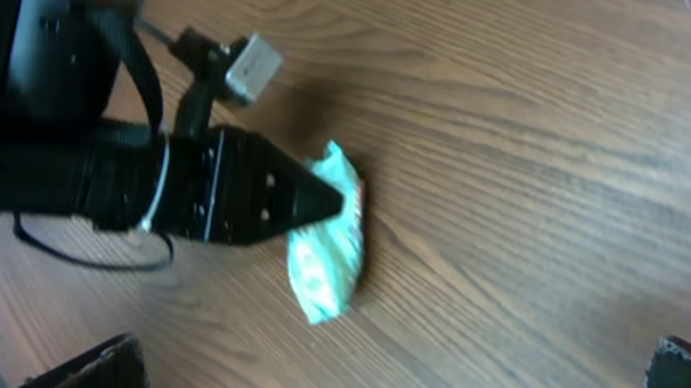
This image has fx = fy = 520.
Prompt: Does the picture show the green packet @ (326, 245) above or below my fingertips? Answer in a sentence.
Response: In the picture, the green packet @ (326, 245) is above the fingertips.

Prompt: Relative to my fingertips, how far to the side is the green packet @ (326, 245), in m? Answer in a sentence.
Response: To line the gripper up with the green packet @ (326, 245), it needs to move 0.049 meters left.

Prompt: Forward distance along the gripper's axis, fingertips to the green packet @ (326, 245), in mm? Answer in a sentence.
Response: Along the tool axis, the green packet @ (326, 245) sits beyond the tool tip by 237 millimeters.

